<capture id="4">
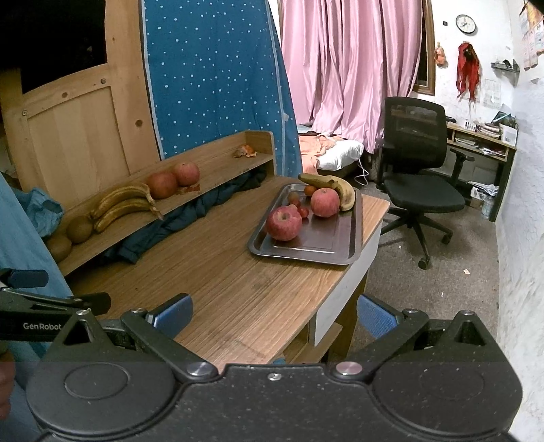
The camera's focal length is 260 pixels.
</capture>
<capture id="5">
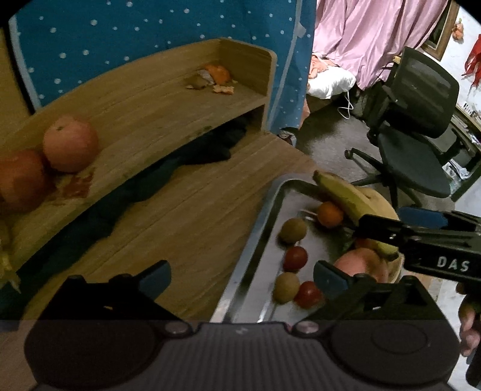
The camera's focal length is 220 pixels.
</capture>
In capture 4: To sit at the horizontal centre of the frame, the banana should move right.
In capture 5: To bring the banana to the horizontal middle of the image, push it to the left.
